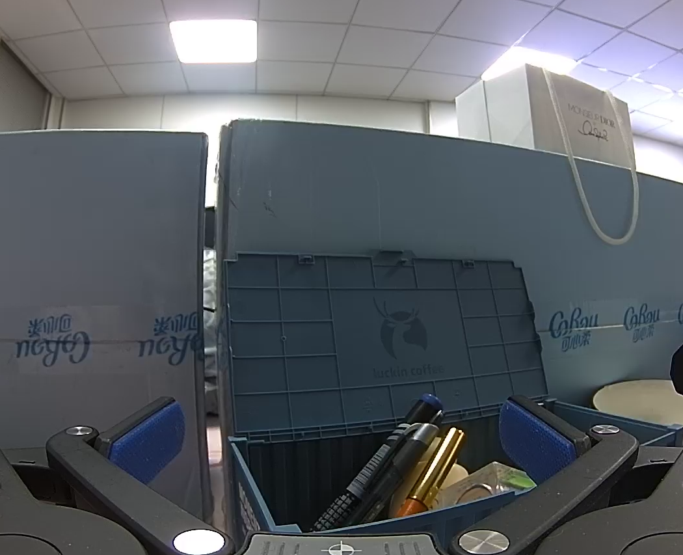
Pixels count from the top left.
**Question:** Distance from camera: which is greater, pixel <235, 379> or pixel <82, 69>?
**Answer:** pixel <82, 69>

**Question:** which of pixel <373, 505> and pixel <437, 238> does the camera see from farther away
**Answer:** pixel <437, 238>

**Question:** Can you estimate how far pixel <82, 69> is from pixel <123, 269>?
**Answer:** ~369.3 cm

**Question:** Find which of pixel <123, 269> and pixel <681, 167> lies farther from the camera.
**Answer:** pixel <681, 167>

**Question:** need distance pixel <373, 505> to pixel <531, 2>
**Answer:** ~309.5 cm

